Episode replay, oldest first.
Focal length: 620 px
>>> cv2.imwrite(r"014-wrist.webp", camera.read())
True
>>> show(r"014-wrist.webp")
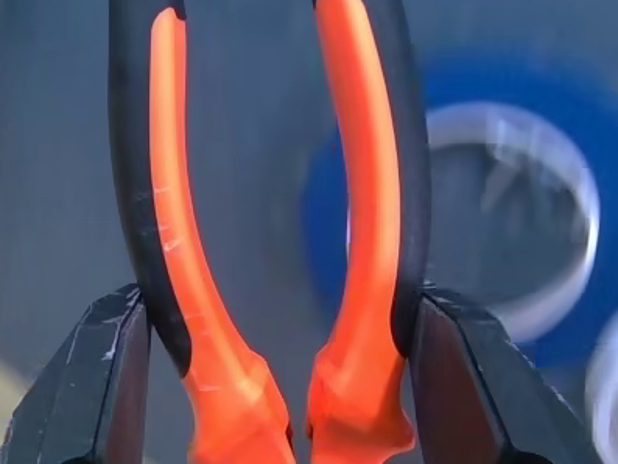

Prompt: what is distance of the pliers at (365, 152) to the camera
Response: 0.120 m.

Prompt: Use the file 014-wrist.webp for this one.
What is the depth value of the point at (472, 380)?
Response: 0.102 m.

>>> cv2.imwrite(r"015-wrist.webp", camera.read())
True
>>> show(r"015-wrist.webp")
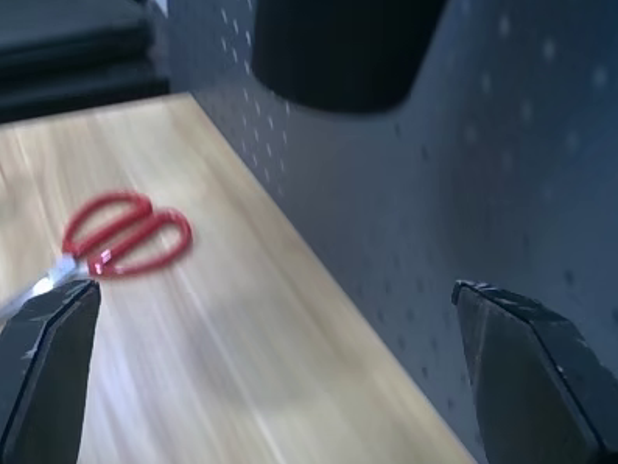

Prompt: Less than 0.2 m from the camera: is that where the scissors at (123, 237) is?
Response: No.

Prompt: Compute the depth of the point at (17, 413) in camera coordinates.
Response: 0.078 m.

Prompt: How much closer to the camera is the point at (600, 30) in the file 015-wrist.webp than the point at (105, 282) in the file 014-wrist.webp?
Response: 0.061 m.

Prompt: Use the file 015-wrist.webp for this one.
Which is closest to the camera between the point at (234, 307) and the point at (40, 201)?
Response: The point at (234, 307).

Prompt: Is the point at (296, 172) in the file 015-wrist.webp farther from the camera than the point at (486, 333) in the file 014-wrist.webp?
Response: Yes.

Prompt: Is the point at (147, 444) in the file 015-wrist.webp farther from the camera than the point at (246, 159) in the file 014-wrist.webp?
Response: Yes.

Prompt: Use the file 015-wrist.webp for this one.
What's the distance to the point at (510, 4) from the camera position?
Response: 0.259 m.

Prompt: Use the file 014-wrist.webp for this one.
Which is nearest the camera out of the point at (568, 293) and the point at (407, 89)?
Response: The point at (407, 89).

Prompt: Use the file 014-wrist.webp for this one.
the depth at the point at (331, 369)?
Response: 0.124 m.

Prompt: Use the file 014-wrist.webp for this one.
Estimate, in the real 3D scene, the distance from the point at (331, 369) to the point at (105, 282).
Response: 0.195 m.

